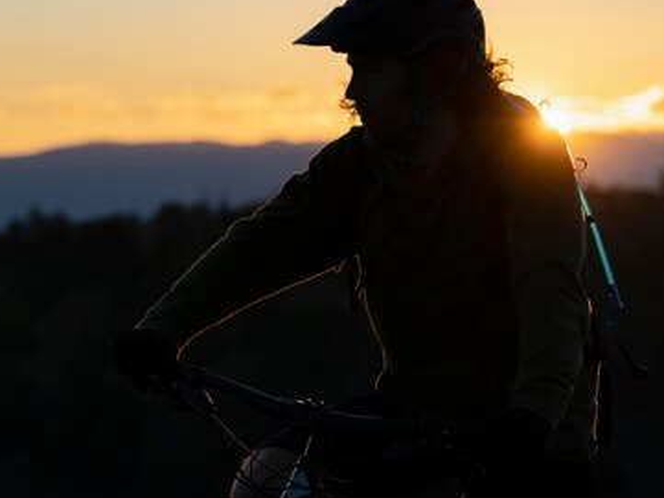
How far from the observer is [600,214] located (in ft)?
85.6

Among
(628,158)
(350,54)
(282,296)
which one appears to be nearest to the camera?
(350,54)

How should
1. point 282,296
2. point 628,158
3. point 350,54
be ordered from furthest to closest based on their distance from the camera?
1. point 628,158
2. point 282,296
3. point 350,54

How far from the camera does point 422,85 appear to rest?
457cm

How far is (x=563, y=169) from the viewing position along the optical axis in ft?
14.7

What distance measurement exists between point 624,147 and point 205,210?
51.9 meters

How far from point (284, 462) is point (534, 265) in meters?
0.68

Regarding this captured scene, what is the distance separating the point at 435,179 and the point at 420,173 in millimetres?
35

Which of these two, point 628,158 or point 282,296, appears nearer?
point 282,296

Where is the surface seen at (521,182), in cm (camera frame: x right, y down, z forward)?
(41, -14, 442)

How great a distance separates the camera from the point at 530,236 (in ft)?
14.2

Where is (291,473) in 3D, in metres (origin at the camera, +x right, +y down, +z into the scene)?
(-0.09, 0.48, 4.37)

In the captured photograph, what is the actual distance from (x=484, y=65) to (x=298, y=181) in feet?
1.68

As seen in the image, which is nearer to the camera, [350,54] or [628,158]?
[350,54]

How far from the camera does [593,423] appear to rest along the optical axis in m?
4.63

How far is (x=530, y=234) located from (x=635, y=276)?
65.0 ft

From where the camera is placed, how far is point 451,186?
4522 mm

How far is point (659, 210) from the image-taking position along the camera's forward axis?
2606cm

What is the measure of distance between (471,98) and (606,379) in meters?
0.75

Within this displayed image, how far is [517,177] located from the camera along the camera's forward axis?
4443 mm

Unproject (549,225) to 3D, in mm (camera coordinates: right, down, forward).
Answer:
(459, -51, 4356)

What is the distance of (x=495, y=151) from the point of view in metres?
4.53
